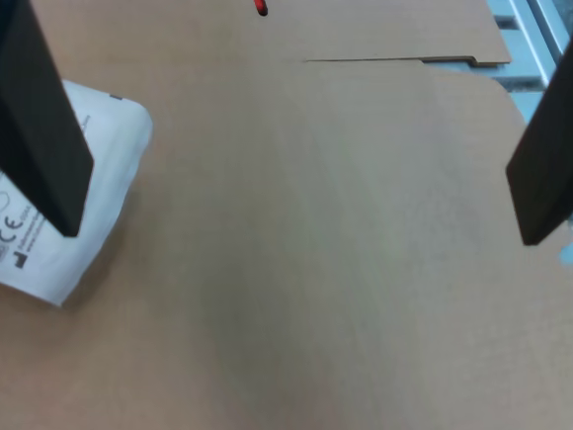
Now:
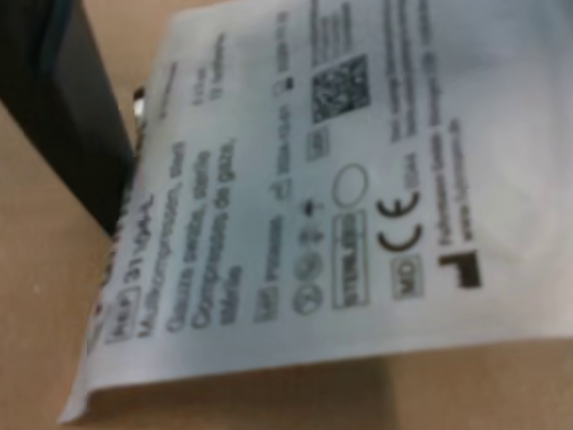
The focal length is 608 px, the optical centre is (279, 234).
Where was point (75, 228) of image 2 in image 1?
out of view
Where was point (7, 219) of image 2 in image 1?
out of view
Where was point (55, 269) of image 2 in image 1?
out of view
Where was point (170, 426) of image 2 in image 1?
out of view
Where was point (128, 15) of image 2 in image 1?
out of view
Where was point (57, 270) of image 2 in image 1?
out of view
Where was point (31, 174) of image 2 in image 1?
out of view
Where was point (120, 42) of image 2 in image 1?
out of view
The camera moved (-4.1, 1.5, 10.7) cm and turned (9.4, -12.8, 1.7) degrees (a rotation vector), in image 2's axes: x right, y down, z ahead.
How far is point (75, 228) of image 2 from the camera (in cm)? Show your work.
In image 1: out of view, so can't triangulate
Depth: about 11.1 cm
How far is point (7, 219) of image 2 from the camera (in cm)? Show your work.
In image 1: out of view, so can't triangulate
Depth: about 11.0 cm
